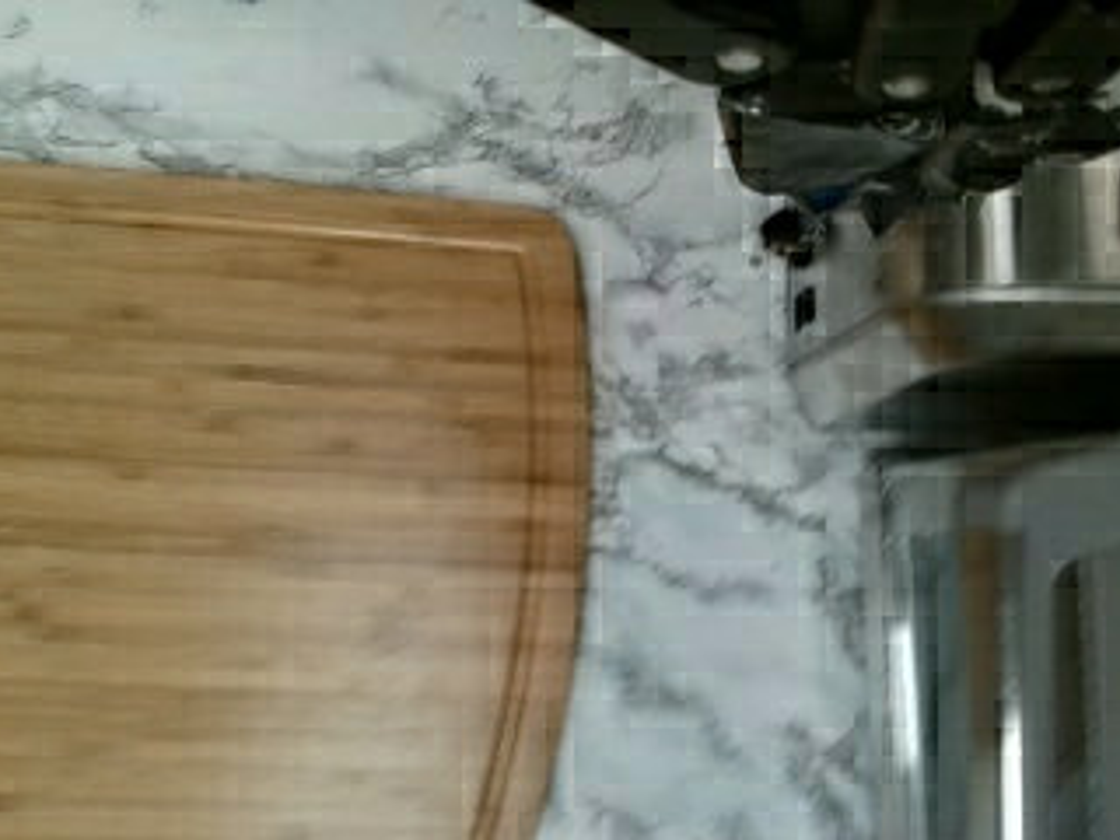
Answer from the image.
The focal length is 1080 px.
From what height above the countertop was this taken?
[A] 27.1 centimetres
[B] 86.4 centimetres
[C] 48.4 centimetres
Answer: C
